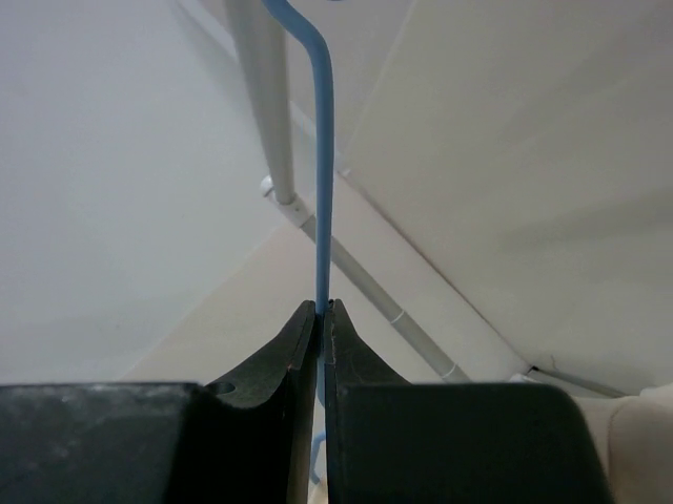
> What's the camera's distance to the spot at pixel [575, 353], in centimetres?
63.3 centimetres.
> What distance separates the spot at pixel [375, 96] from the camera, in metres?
About 0.546 metres from the camera.
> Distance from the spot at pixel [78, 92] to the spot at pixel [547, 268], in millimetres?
About 917 millimetres apart.
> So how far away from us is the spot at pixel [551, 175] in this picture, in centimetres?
The depth is 39.1 centimetres.
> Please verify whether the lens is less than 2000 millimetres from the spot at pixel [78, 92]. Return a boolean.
true
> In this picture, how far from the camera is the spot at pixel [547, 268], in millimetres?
That's 519 millimetres.
